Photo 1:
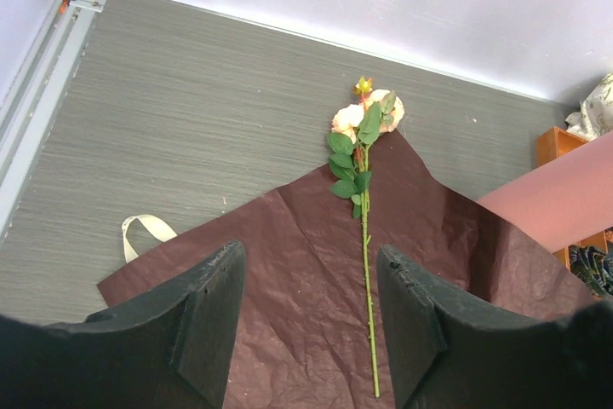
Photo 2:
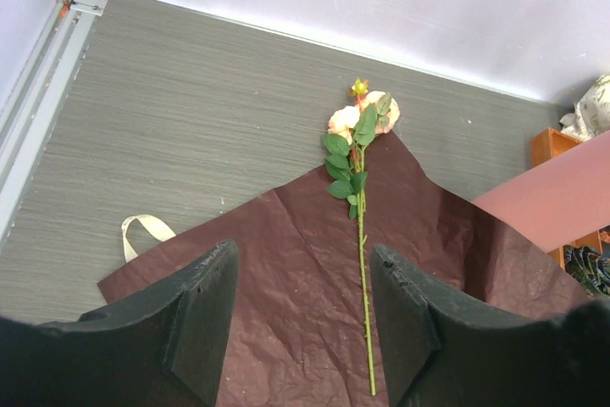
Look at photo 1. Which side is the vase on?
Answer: right
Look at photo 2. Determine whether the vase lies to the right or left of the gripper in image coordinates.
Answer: right
